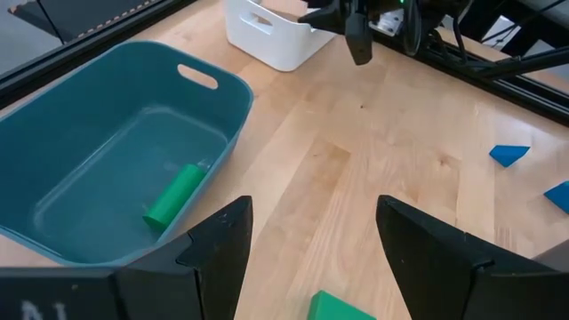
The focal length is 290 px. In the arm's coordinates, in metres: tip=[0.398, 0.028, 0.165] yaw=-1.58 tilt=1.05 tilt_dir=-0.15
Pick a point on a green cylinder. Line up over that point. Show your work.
Green cylinder: pixel (171, 201)
Where the gripper would land: (255, 311)
Offset right in the picture ≈ -0.081 m
Offset up in the picture ≈ 0.074 m
Picture right, in the arm's axes = (cos(yaw), sin(yaw)) = (cos(-1.58), sin(-1.58)) = (-0.009, -1.000)
Picture up, in the arm's axes = (-sin(yaw), cos(yaw)) = (1.000, -0.009)
Move = offset right × picture right + offset up × picture up = -0.081 × (-0.009, -1.000) + 0.074 × (1.000, -0.009) = (0.075, 0.080) m
New position = tip + move = (0.398, 0.028) + (0.075, 0.080) = (0.473, 0.108) m
Length of the move = √(0.075² + 0.080²) = 0.110 m
Lined up already (within 0.02 m)? 0.110 ≥ 0.02, so no
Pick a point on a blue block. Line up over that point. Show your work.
Blue block: pixel (507, 154)
Where the gripper would land: (255, 311)
Offset right in the picture ≈ 0.332 m
Offset up in the picture ≈ 0.203 m
Picture right, in the arm's axes = (cos(yaw), sin(yaw)) = (cos(-1.58), sin(-1.58)) = (-0.009, -1.000)
Picture up, in the arm's axes = (-sin(yaw), cos(yaw)) = (1.000, -0.009)
Move = offset right × picture right + offset up × picture up = 0.332 × (-0.009, -1.000) + 0.203 × (1.000, -0.009) = (0.200, -0.334) m
New position = tip + move = (0.398, 0.028) + (0.200, -0.334) = (0.598, -0.306) m
Length of the move = √(0.200² + (-0.334)²) = 0.389 m
Lined up already (within 0.02 m)? 0.389 ≥ 0.02, so no
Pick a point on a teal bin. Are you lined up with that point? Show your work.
Teal bin: pixel (101, 139)
Where the gripper would land: (255, 311)
Offset right in the picture ≈ -0.166 m
Offset up in the picture ≈ 0.145 m
Picture right, in the arm's axes = (cos(yaw), sin(yaw)) = (cos(-1.58), sin(-1.58)) = (-0.009, -1.000)
Picture up, in the arm's axes = (-sin(yaw), cos(yaw)) = (1.000, -0.009)
Move = offset right × picture right + offset up × picture up = -0.166 × (-0.009, -1.000) + 0.145 × (1.000, -0.009) = (0.146, 0.165) m
New position = tip + move = (0.398, 0.028) + (0.146, 0.165) = (0.544, 0.193) m
Length of the move = √(0.146² + 0.165²) = 0.220 m
Lined up (within 0.02 m)? 0.220 ≥ 0.02, so no
